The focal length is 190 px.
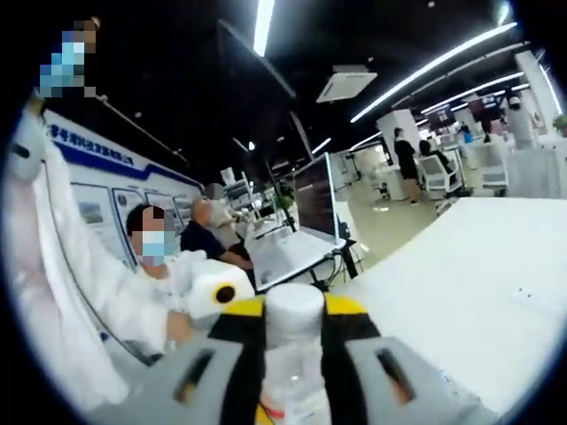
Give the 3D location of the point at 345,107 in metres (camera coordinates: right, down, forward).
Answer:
(1.366, -2.759, 4.046)

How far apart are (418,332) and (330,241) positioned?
0.34 metres

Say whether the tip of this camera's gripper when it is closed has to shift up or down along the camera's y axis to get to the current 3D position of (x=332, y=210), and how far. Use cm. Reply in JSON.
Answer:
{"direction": "up", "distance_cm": 6.8}

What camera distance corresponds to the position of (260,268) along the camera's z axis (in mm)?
556

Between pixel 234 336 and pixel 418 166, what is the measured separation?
11.013 ft

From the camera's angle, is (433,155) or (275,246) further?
(433,155)

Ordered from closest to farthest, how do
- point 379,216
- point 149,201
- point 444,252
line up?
point 444,252, point 149,201, point 379,216

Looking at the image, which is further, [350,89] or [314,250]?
[350,89]

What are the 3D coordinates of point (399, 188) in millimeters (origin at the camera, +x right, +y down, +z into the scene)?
(2365, -593, 3576)

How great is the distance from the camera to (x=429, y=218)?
7.496 feet

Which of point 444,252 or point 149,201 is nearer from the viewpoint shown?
point 444,252

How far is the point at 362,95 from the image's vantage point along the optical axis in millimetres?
3463

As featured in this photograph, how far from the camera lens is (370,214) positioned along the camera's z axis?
3.81m

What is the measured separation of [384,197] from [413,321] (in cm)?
452.0

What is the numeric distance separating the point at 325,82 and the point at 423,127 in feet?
13.91

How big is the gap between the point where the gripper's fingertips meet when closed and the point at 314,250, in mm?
397

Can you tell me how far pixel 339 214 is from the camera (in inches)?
77.80

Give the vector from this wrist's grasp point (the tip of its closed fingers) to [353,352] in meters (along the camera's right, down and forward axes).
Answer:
(0.011, -0.005, -0.076)

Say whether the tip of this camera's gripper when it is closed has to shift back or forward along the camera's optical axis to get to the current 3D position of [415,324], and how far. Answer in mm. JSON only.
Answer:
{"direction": "forward", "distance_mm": 138}

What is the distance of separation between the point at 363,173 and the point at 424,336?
5599 mm

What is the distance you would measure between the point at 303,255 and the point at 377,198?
4607 millimetres

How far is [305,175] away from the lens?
2.097ft

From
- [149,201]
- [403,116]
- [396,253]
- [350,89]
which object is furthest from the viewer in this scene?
[403,116]

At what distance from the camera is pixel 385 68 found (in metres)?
2.32

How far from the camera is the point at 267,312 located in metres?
0.09

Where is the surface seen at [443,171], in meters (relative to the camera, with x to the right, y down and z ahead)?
(2.062, -0.595, 1.847)

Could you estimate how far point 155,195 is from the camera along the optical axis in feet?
7.92
